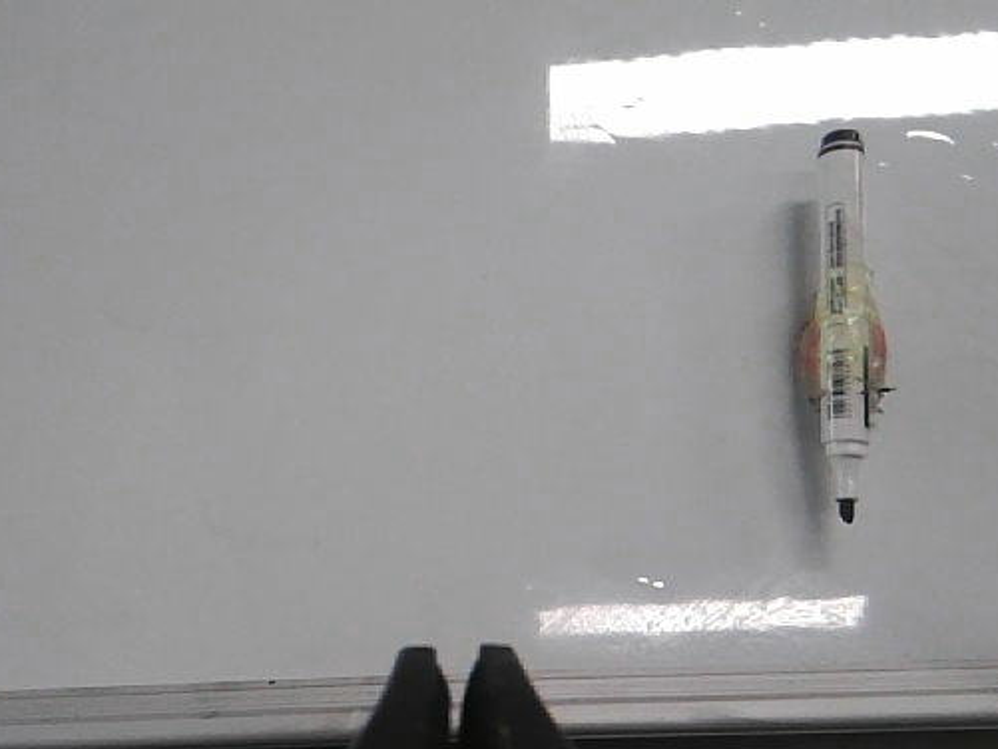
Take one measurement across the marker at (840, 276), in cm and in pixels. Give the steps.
Physical size ≈ 14.6 cm
Opposite edges: (835, 130), (850, 522)
Size in pixels = sqrt((850 - 835)^2 + (522 - 130)^2) = 392 px
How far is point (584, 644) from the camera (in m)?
0.329
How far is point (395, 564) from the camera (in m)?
0.336
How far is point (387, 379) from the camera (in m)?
0.353
